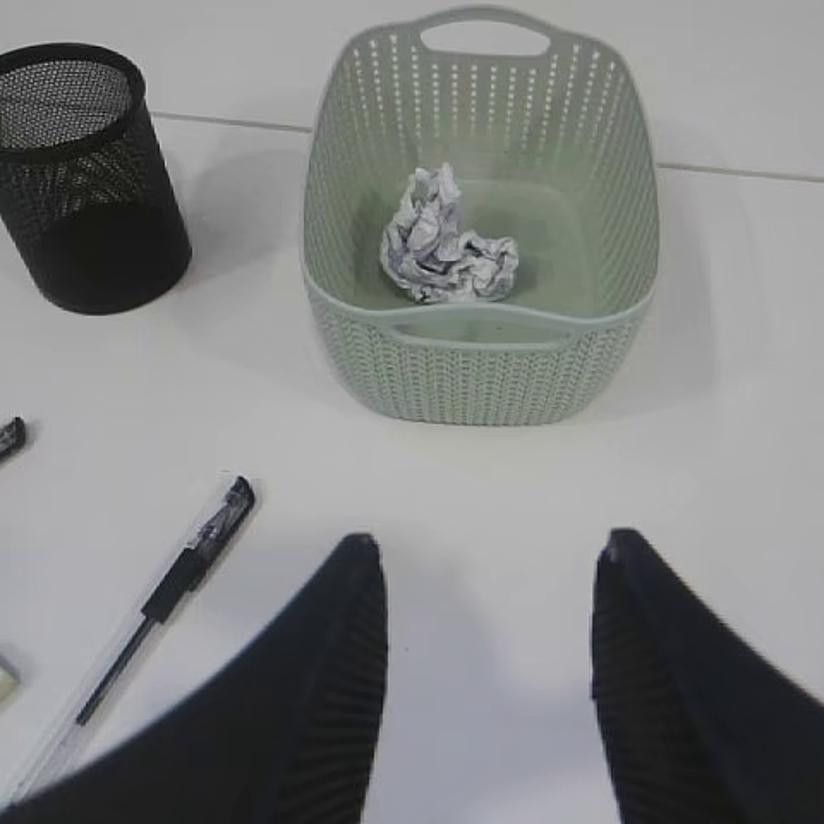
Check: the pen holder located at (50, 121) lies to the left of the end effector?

Yes.

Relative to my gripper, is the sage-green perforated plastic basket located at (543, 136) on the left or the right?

Hmm, right.

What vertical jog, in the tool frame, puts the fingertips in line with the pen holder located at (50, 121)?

Shift 15 mm up to line up.

